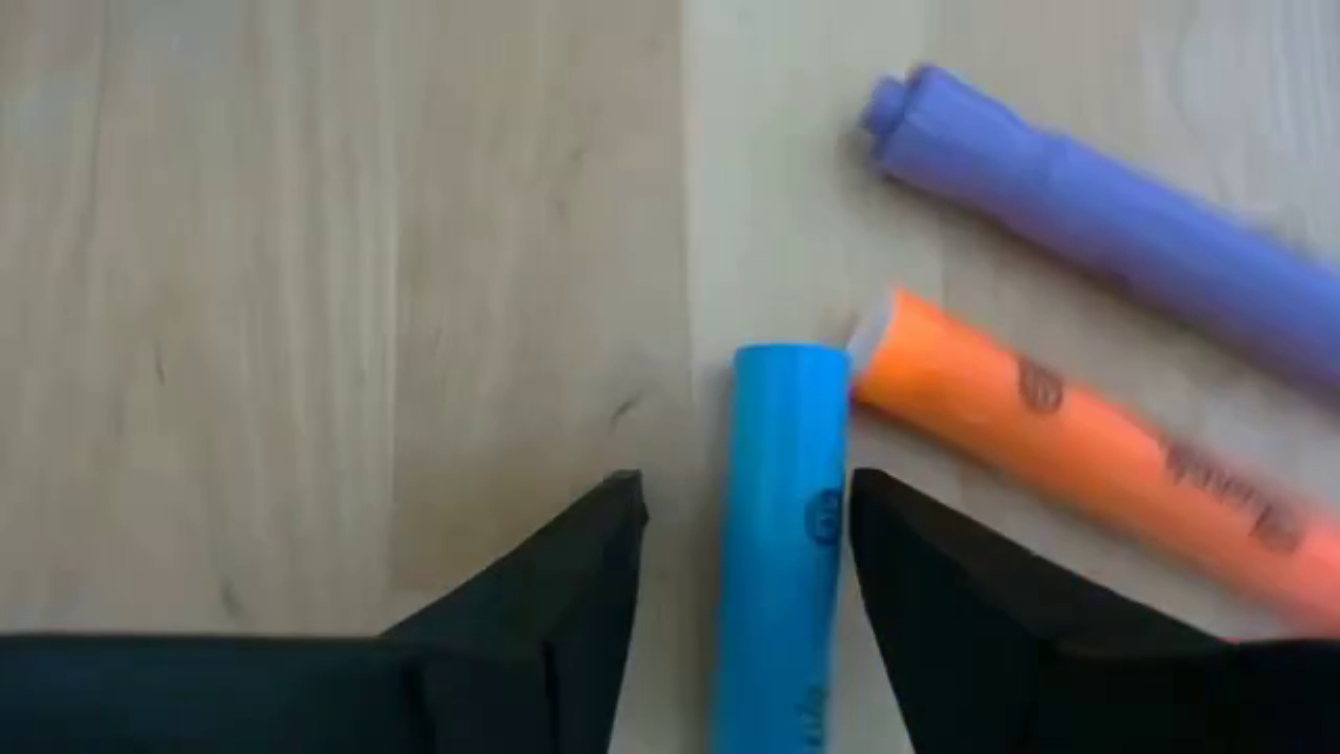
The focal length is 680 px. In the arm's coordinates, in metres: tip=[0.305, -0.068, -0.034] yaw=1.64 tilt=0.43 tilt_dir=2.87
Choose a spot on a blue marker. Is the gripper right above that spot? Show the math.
Blue marker: pixel (786, 549)
Going straight down, the gripper lands at: (739, 494)
Gap right in the picture ≈ 0.004 m
Gap up in the picture ≈ -0.006 m
Picture right, in the arm's axes = (cos(yaw), sin(yaw)) = (cos(1.64), sin(1.64)) = (-0.069, 0.998)
Picture up, in the arm's axes = (-sin(yaw), cos(yaw)) = (-0.998, -0.069)
Move = gap right × picture right + gap up × picture up = 0.004 × (-0.069, 0.998) + (-0.006) × (-0.998, -0.069) = (0.006, 0.004) m
Target = tip + move = (0.305, -0.068) + (0.006, 0.004) = (0.311, -0.064) m
Length of the move = √(0.006² + 0.004²) = 0.007 m
Lined up (within 0.02 m)? 0.007 < 0.02, so yes
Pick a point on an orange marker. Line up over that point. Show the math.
Orange marker: pixel (1068, 451)
Going straight down, the gripper lands at: (739, 494)
Gap right in the picture ≈ 0.046 m
Gap up in the picture ≈ 0.008 m
Picture right, in the arm's axes = (cos(yaw), sin(yaw)) = (cos(1.64), sin(1.64)) = (-0.069, 0.998)
Picture up, in the arm's axes = (-sin(yaw), cos(yaw)) = (-0.998, -0.069)
Move = gap right × picture right + gap up × picture up = 0.046 × (-0.069, 0.998) + 0.008 × (-0.998, -0.069) = (-0.011, 0.045) m
Target = tip + move = (0.305, -0.068) + (-0.011, 0.045) = (0.294, -0.023) m
Length of the move = √((-0.011)² + 0.045²) = 0.046 m
Lined up to begin with (within 0.02 m)? 0.046 ≥ 0.02, so no
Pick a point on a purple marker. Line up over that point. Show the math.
Purple marker: pixel (1110, 212)
Going straight down, the gripper lands at: (739, 494)
Gap right in the picture ≈ 0.052 m
Gap up in the picture ≈ 0.043 m
Picture right, in the arm's axes = (cos(yaw), sin(yaw)) = (cos(1.64), sin(1.64)) = (-0.069, 0.998)
Picture up, in the arm's axes = (-sin(yaw), cos(yaw)) = (-0.998, -0.069)
Move = gap right × picture right + gap up × picture up = 0.052 × (-0.069, 0.998) + 0.043 × (-0.998, -0.069) = (-0.047, 0.049) m
Target = tip + move = (0.305, -0.068) + (-0.047, 0.049) = (0.258, -0.019) m
Length of the move = √((-0.047)² + 0.049²) = 0.068 m
Lined up to begin with (within 0.02 m)? 0.068 ≥ 0.02, so no
